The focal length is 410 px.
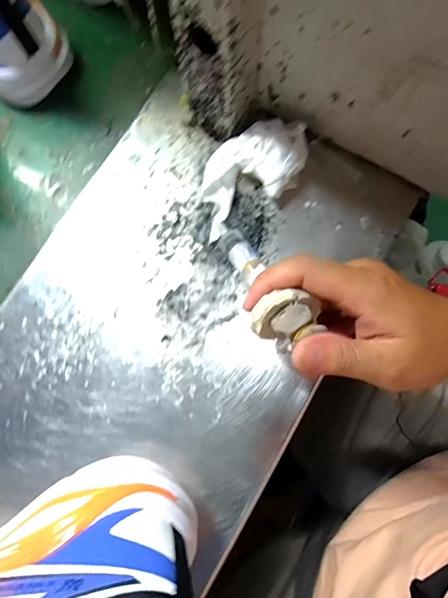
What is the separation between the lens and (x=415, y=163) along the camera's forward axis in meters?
0.306

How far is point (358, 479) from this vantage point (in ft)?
1.473

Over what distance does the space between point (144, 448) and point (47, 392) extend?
0.082 metres

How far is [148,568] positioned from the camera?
0.196 meters

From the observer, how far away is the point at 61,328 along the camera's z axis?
0.313 m

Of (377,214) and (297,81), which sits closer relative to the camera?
(297,81)

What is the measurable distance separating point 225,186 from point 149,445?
7.85 inches

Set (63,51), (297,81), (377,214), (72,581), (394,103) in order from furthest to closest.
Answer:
1. (63,51)
2. (377,214)
3. (297,81)
4. (394,103)
5. (72,581)

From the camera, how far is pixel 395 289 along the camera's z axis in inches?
8.93

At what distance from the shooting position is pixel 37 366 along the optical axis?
12.05 inches

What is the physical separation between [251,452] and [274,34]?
0.927ft

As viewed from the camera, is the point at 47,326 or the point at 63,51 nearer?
the point at 47,326

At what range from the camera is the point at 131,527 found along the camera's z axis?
0.214 meters

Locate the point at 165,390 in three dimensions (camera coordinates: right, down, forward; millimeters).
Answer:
(-43, 67, 301)

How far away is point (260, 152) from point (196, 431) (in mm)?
210

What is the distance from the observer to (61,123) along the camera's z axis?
0.378m

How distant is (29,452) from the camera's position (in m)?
0.294

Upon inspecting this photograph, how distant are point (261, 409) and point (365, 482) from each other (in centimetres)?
22.7

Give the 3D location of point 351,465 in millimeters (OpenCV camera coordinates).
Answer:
(139, 181, 451)

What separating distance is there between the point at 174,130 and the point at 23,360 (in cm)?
21.8

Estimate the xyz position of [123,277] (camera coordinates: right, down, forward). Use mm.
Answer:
(-77, -16, 319)

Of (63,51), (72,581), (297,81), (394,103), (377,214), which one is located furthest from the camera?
(63,51)

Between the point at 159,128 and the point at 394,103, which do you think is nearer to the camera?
the point at 394,103
